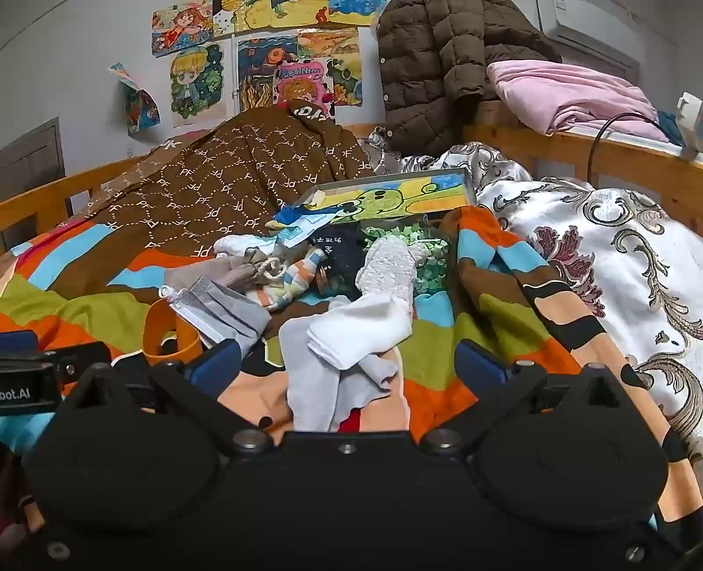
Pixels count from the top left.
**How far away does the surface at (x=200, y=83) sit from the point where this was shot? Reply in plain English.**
1089 millimetres or so.

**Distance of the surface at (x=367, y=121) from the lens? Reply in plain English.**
It's 1288 millimetres away.

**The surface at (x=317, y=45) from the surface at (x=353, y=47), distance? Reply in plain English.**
It's about 159 millimetres.

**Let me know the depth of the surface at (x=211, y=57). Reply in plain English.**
It's 1052 millimetres away.

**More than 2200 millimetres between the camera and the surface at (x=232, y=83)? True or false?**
false

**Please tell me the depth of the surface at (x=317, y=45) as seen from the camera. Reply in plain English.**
I'd estimate 1122 millimetres.

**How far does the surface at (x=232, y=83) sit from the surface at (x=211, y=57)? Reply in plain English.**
They're about 180 millimetres apart.

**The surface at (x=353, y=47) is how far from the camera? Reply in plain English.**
Estimated at 1148 millimetres.

